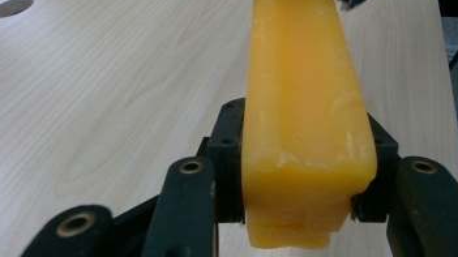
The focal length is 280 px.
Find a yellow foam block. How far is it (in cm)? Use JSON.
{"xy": [309, 149], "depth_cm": 6.1}
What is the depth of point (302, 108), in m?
0.069
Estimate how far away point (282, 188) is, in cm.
6.2
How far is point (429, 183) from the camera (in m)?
0.062
